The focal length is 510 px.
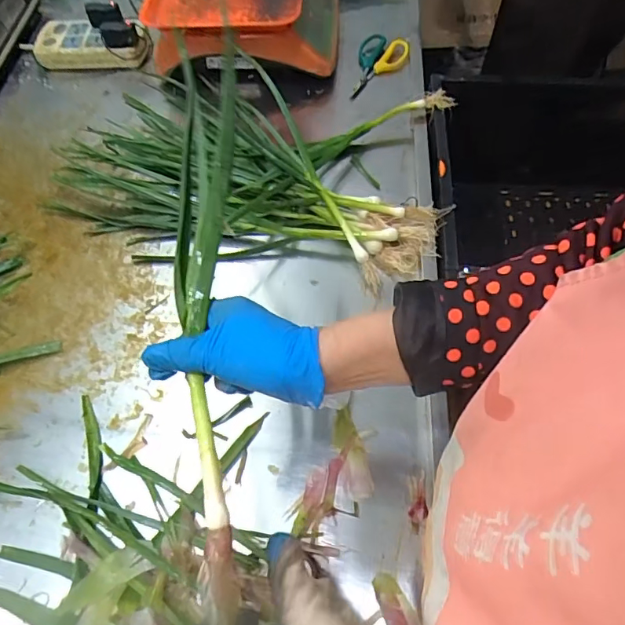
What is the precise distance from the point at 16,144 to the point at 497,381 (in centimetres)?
80.9

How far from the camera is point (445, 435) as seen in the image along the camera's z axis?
53.5 cm

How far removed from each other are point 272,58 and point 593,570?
79.8cm

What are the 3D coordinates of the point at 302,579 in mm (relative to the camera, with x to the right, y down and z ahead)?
(-6, 161, 305)

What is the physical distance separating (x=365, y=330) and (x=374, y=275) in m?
0.28

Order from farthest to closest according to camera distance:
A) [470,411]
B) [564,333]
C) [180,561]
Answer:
[180,561], [470,411], [564,333]

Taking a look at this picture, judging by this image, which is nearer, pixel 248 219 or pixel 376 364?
pixel 376 364

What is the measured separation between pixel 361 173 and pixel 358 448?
15.92 inches

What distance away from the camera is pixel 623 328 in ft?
0.71

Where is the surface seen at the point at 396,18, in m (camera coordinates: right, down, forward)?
(0.182, -0.633, 1.094)

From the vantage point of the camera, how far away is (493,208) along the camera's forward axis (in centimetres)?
93.3

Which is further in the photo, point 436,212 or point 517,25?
point 517,25

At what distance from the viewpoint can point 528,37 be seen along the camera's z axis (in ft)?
3.57

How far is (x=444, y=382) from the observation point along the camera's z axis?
1.205 ft

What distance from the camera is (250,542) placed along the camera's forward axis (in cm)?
48.9

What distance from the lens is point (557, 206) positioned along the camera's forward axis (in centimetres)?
94.0

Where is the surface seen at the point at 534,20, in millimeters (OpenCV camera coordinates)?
(464, -611, 1064)

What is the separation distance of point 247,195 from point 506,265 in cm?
40.0

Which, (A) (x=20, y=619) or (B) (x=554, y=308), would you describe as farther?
(A) (x=20, y=619)

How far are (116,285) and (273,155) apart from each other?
26.6 centimetres

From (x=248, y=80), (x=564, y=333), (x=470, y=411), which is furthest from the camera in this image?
(x=248, y=80)

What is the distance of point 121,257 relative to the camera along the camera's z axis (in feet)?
2.21

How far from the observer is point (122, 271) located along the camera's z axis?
662 millimetres
